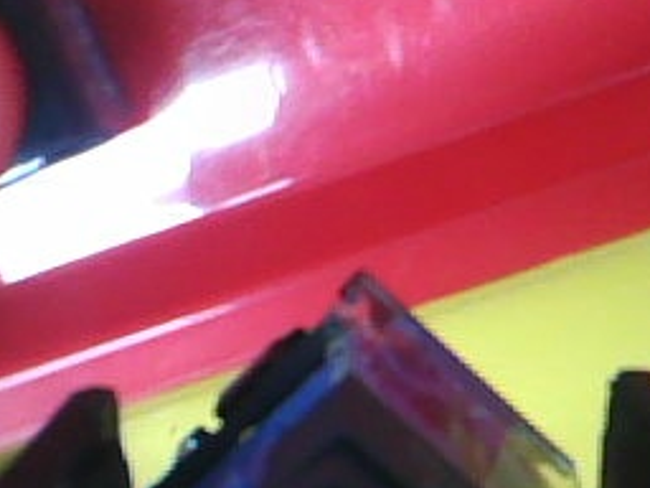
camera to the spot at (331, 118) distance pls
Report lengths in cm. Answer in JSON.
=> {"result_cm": 25.5}
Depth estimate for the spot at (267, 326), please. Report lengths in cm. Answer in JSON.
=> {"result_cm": 23.4}
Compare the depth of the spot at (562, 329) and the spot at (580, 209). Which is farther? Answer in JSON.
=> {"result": "spot at (562, 329)"}
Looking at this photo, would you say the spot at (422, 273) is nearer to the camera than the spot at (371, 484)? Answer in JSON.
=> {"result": false}
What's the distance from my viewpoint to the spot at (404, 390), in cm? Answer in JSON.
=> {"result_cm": 11.1}
